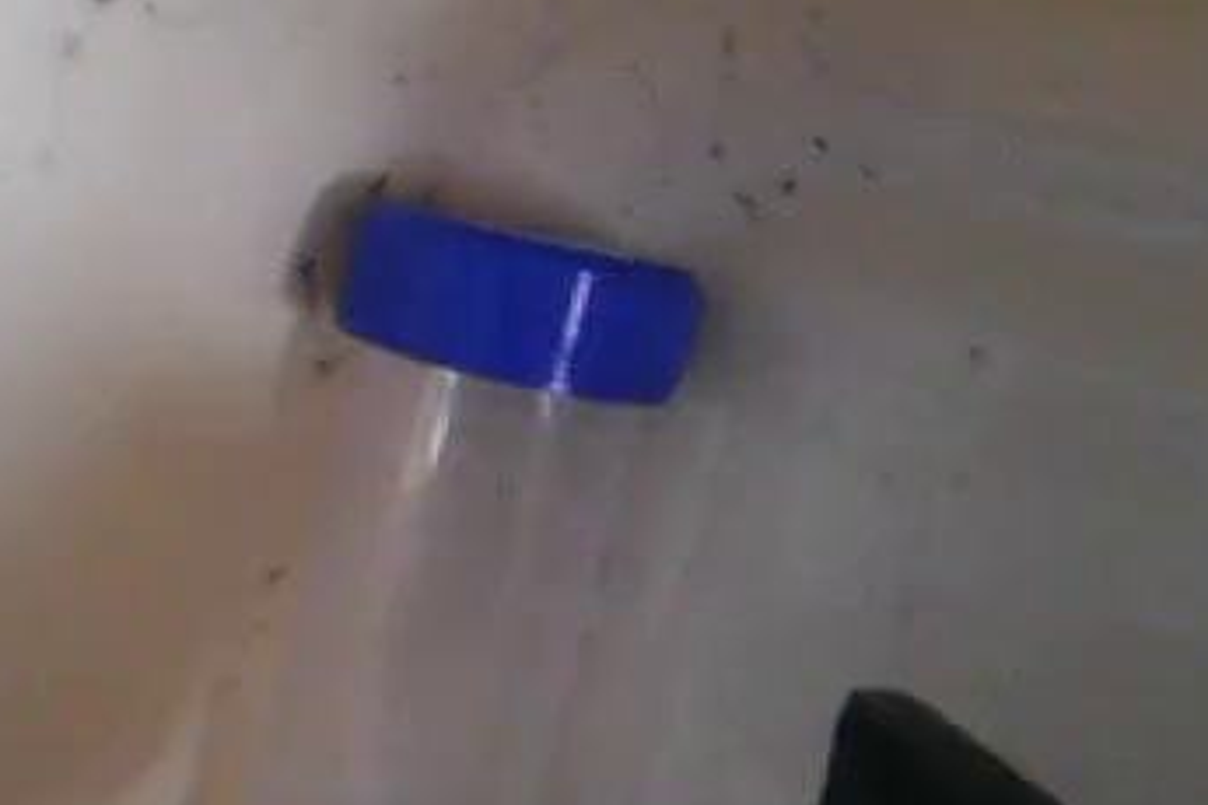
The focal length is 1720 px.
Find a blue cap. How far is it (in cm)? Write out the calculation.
Location: (537, 313)
Edges: (348, 267), (693, 349)
Apparent span = sqrt((693 - 348)^2 + (349 - 267)^2) = 355 px
Actual span: about 3.4 cm
Depth = focal length * actual span / apparent span = 1720 * 3.4 / 355 = 16.5 cm
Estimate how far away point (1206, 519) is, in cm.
14.6
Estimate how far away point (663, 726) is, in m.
0.17
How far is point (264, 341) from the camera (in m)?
0.17
